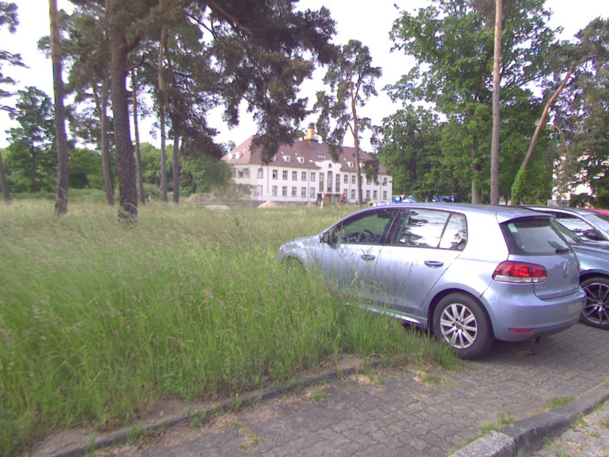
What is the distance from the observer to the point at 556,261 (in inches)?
184

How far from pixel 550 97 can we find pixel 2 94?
54.2 metres

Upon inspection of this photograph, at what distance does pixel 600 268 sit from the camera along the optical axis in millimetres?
6569

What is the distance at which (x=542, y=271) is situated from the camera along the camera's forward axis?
4.59 metres

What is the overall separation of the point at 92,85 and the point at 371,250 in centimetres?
549

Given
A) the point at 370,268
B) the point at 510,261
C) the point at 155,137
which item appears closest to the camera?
the point at 510,261

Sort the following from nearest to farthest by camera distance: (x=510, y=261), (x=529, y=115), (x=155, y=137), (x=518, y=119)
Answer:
(x=510, y=261) → (x=155, y=137) → (x=529, y=115) → (x=518, y=119)

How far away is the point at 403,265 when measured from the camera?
520 cm

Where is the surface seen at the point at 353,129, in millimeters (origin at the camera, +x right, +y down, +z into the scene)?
(6236, -12155, 61926)

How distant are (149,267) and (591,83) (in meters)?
52.4

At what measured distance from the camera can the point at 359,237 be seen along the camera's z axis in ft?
17.7

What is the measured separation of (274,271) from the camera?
5.23 m

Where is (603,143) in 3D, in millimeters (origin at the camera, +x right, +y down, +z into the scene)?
(34074, -9335, 54677)

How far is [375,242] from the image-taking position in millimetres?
5663

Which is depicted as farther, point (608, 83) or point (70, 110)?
point (70, 110)

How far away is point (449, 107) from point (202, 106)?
87.0 feet

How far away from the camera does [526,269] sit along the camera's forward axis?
15.1ft

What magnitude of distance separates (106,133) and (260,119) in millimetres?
48892

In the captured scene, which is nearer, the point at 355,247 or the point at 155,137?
the point at 355,247

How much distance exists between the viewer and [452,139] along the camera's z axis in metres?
54.8

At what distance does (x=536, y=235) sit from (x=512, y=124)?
2202 inches

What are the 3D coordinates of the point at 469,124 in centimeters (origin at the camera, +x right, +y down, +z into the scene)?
(1667, -1014, 4884)

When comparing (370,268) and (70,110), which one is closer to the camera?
(370,268)
